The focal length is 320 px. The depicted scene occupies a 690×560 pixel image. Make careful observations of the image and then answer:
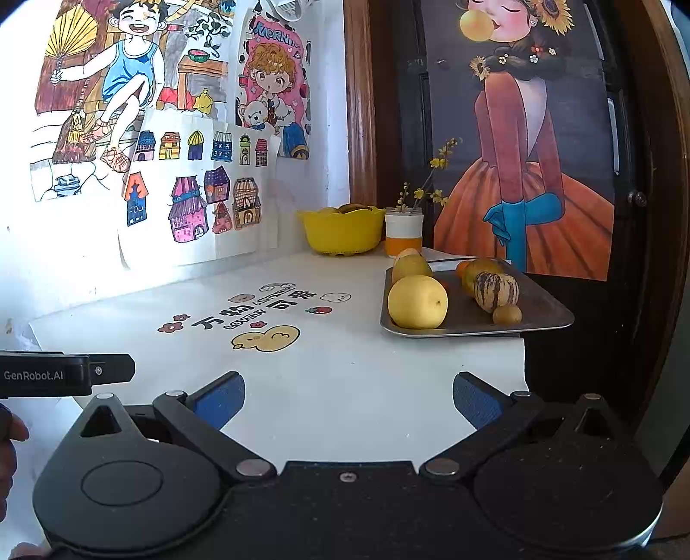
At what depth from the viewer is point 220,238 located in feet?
1.763

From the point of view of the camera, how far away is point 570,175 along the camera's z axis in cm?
73.0

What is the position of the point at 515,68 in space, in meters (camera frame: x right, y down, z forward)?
(0.503, -0.691, 0.690)

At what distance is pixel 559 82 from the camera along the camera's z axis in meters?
0.645

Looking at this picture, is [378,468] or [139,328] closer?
[378,468]

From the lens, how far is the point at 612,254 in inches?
28.96

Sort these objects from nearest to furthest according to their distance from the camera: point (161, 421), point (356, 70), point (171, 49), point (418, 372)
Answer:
point (161, 421) < point (418, 372) < point (171, 49) < point (356, 70)

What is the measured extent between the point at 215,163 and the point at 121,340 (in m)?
0.356

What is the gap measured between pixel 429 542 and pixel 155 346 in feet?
1.041

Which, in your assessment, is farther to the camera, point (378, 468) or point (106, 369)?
point (106, 369)

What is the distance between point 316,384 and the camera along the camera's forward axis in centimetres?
22.8

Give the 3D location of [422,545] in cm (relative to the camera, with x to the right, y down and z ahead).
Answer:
(1.1, 3.5, 3.5)

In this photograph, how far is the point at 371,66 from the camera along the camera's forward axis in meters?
0.692

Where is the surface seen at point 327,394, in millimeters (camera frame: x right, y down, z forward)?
(-14, 67, 215)

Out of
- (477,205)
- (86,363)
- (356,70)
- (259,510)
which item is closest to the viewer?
(259,510)

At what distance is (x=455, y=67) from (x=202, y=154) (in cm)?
79.6

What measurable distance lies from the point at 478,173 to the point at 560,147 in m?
0.282

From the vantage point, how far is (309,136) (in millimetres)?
735

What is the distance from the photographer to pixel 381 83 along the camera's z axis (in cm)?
75.5

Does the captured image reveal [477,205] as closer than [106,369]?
No

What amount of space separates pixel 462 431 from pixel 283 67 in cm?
78.1

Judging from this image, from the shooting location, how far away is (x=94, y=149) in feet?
1.001

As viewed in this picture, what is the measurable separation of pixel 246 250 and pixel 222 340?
0.343 metres
